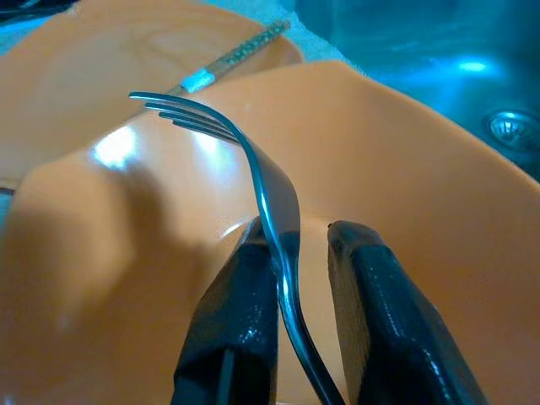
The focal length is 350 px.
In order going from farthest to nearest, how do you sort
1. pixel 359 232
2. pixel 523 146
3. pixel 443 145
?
pixel 523 146, pixel 443 145, pixel 359 232

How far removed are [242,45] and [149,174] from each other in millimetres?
163

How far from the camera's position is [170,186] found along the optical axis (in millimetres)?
182

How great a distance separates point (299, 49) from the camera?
0.293 meters

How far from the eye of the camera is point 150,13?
315 millimetres

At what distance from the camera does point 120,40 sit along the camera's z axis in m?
0.297

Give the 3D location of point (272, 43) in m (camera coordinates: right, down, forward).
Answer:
(0.000, -0.140, 0.293)

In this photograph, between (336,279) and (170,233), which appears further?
(170,233)

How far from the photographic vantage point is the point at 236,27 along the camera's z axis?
307mm

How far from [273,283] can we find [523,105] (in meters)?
0.642

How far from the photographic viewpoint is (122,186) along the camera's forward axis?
174mm

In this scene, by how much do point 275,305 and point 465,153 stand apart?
0.128m

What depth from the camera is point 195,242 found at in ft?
0.594

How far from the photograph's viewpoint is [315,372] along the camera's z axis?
0.071 meters

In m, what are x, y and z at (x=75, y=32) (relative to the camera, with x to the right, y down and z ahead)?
(-0.173, -0.153, 0.298)

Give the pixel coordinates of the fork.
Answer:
(271,182)

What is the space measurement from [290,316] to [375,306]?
0.018 meters

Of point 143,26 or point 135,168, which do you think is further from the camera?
point 143,26
